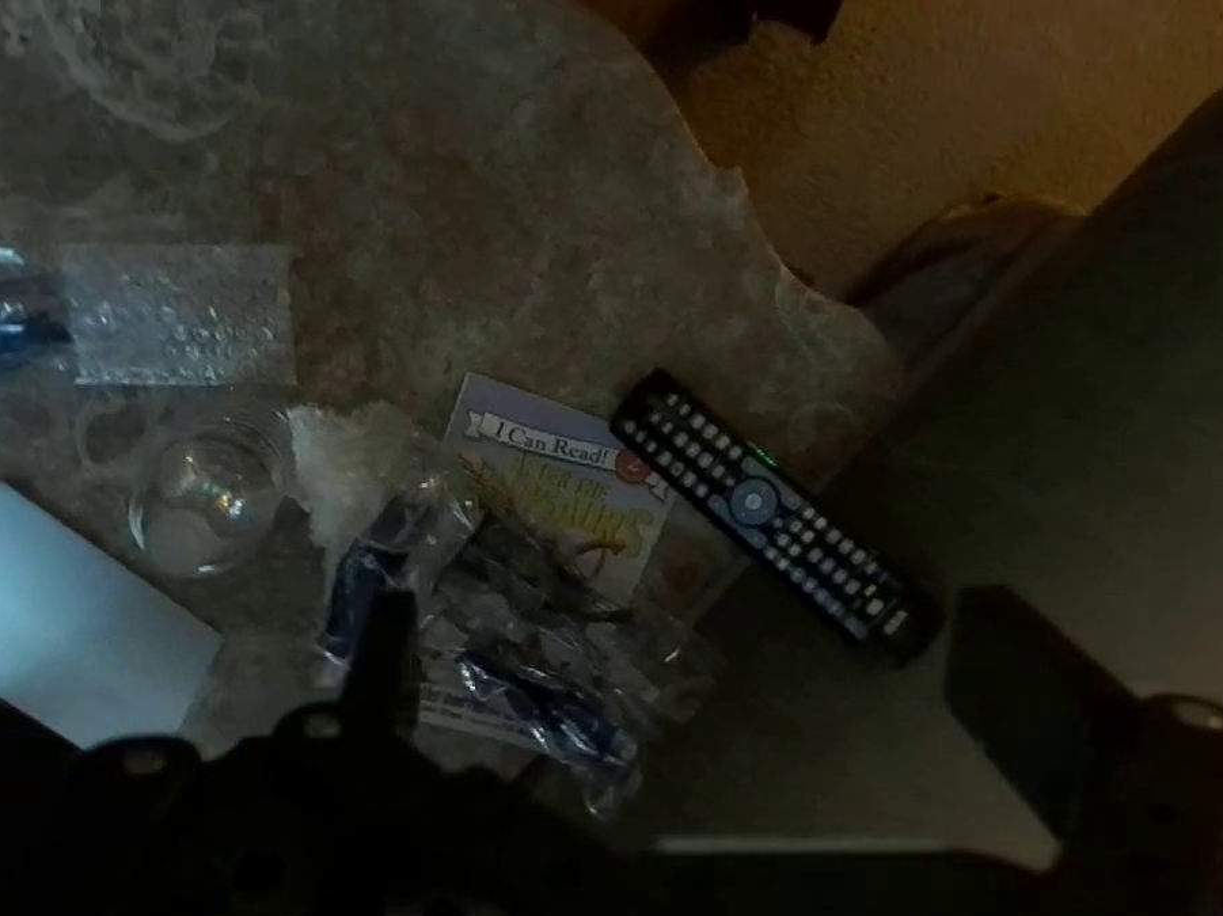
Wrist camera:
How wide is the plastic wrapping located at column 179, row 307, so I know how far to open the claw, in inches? About 3.2 in.
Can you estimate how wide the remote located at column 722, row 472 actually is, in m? About 0.047 m.
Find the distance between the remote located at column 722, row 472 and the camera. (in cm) About 56.3 cm.
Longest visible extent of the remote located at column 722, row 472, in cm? About 21.3 cm.
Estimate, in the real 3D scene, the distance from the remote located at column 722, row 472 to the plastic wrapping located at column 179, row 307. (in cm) About 33.0 cm.
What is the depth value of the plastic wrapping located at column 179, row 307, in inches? About 23.0 in.
